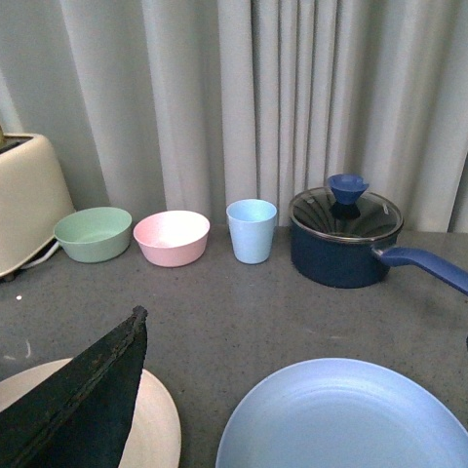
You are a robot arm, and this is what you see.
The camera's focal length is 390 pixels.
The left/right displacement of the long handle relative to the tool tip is 18.6cm to the right.
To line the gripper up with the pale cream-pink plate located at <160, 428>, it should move 10.6cm to the left and 24.3cm down.
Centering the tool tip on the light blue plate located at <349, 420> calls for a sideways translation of 6.6cm to the right.
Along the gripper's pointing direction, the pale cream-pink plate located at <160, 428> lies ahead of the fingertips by 13.3cm.
